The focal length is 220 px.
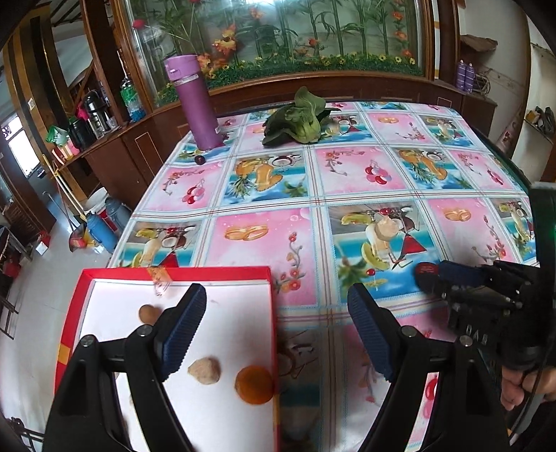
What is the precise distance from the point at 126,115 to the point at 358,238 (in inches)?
60.48

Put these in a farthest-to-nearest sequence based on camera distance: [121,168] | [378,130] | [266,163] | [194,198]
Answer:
1. [121,168]
2. [378,130]
3. [266,163]
4. [194,198]

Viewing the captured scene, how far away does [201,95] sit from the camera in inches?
14.11

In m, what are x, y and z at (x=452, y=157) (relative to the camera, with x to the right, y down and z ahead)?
(0.343, -0.137, 0.313)

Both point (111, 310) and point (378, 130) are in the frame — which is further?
point (378, 130)

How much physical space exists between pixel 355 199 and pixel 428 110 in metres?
0.433

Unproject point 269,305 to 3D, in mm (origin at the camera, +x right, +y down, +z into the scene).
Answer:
(-8, 74, 194)

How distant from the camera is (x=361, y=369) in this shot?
143mm

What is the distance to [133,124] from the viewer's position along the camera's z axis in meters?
1.020

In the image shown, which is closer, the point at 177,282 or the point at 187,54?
the point at 177,282

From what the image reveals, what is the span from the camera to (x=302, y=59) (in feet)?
3.149

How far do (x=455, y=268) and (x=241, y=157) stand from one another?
372 millimetres

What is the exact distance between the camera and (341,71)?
965 millimetres

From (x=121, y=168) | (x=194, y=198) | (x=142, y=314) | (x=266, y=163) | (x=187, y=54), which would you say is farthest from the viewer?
(x=121, y=168)

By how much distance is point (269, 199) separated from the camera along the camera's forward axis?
0.295 meters

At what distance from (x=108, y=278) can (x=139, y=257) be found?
0.182ft

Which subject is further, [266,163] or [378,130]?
[378,130]

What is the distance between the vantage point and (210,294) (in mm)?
206

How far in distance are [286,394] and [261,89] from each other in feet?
4.071

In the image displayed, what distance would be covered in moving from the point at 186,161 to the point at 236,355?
15.17 inches

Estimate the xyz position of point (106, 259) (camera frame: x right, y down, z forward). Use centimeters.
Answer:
(-131.6, 24.9, 129.2)

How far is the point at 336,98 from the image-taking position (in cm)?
105.6

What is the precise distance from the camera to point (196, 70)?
0.318 m
